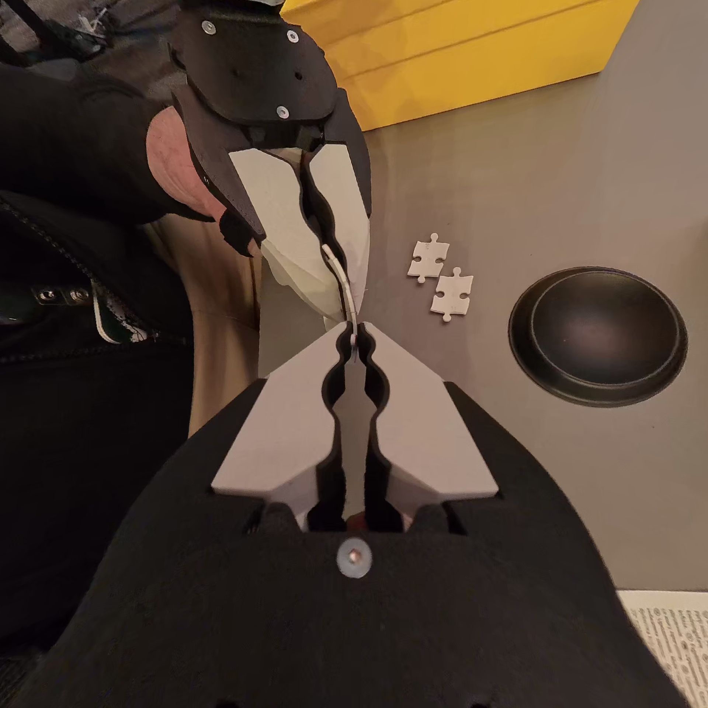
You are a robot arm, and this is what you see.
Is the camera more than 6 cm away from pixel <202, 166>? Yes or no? yes
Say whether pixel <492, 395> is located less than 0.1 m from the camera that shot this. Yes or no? no
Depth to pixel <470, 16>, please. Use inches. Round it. Maybe 8 in.
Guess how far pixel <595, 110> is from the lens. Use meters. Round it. That's 0.23 m.
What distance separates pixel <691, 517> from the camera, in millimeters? Somewhere near 150 mm.
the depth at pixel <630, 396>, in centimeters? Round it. About 17 cm from the camera.
